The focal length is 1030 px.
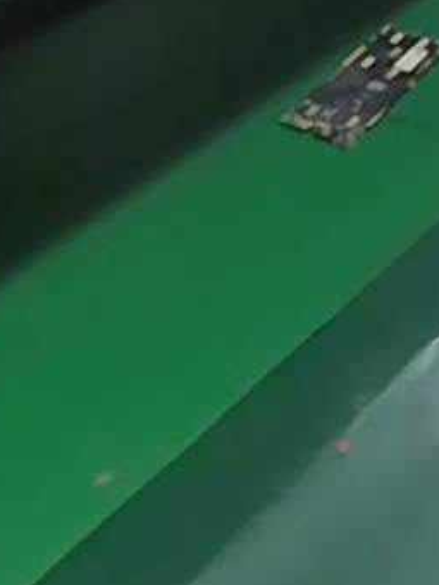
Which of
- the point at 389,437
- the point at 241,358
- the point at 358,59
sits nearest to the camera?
the point at 389,437

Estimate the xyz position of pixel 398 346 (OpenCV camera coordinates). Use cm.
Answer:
(7.3, 2.2, 43.8)

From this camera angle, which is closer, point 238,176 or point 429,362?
point 429,362

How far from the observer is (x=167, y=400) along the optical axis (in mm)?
503

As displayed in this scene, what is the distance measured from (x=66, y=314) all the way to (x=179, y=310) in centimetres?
5.7

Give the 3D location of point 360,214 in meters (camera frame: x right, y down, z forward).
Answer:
(0.067, -0.038, 0.500)

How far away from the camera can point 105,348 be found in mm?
511

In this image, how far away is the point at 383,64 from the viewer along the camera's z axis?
0.616 meters

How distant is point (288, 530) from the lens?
1.246 feet

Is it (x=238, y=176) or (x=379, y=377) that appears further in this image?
(x=238, y=176)

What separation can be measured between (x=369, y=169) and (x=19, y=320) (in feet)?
0.630

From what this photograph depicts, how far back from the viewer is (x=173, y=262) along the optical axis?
1.675ft

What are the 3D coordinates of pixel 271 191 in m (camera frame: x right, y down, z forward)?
(0.025, -0.050, 0.515)

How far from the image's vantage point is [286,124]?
568mm

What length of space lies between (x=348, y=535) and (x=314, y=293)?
5.37 inches

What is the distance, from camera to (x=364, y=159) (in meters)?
0.539

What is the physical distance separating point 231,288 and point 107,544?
158 mm

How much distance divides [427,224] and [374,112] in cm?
11.1

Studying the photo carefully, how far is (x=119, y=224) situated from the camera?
1.696 feet

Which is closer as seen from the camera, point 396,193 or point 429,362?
point 429,362

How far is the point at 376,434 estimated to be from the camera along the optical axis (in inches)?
16.06

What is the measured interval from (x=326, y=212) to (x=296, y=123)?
0.084 meters

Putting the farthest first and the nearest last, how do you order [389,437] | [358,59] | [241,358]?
[358,59]
[241,358]
[389,437]
